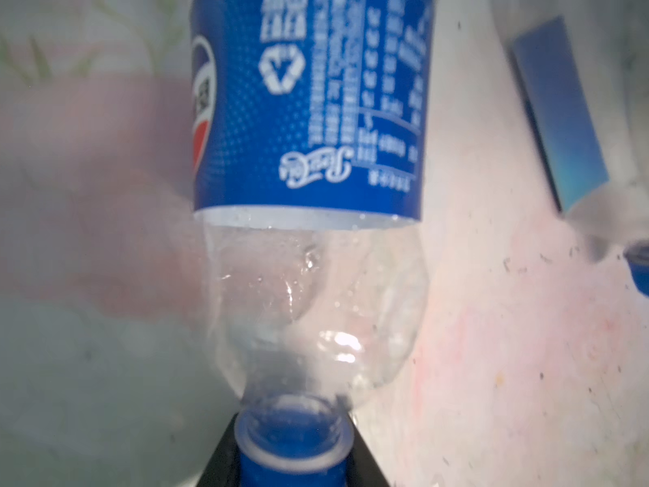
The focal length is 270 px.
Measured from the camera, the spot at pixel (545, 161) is 17 centimetres away.
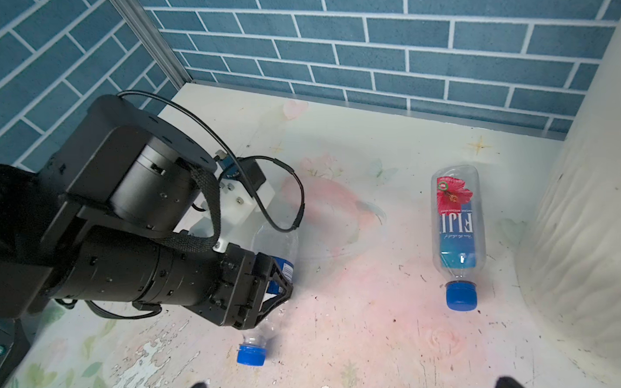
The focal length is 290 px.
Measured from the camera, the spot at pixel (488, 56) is 39 centimetres away.
